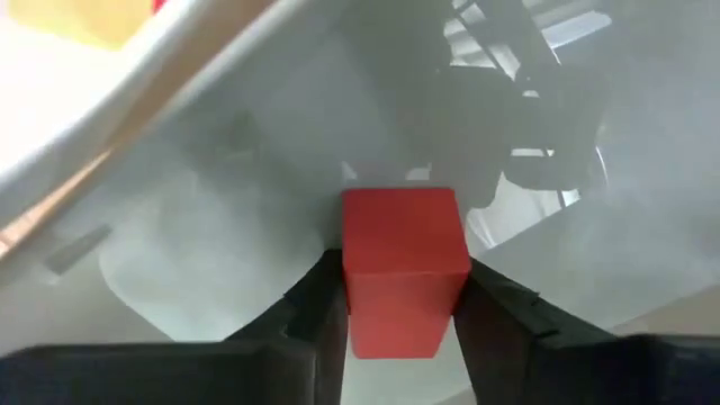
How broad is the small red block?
2.9 cm
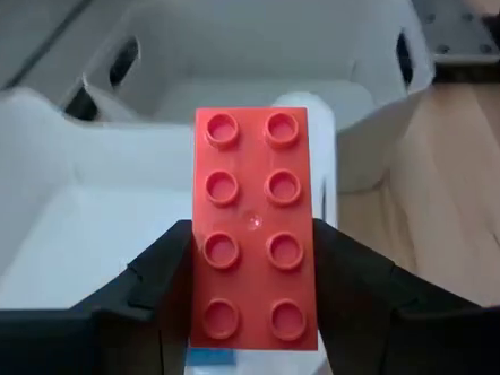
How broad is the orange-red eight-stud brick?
3.0 cm
